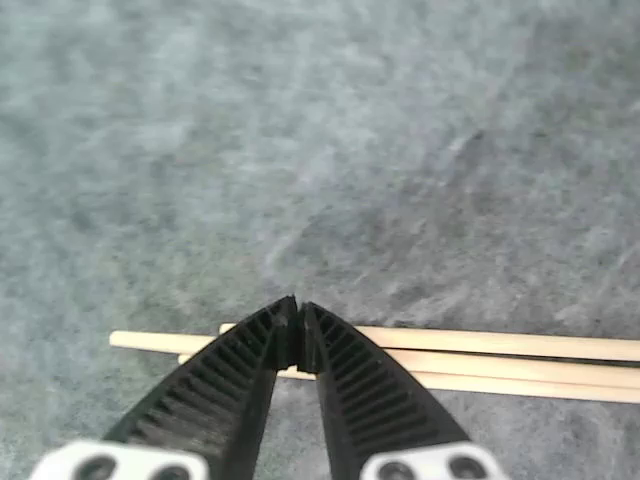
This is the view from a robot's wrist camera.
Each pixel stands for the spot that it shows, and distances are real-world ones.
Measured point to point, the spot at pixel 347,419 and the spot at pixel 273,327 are 3.4 cm apart.
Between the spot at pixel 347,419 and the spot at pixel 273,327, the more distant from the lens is the spot at pixel 273,327.
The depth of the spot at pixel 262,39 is 11.7 cm.
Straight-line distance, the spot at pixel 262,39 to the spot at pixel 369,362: 8.5 cm.
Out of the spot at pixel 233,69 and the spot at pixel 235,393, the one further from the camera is the spot at pixel 233,69.
